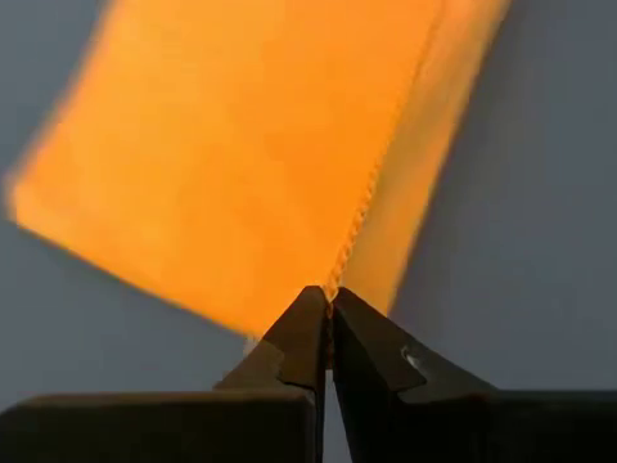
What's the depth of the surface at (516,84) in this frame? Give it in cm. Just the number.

22.6

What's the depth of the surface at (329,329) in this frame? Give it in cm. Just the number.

9.0

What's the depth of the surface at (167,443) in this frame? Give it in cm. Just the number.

3.6

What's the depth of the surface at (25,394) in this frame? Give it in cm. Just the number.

20.4

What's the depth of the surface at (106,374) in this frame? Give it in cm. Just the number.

20.3

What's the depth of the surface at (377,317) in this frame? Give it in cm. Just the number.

8.7

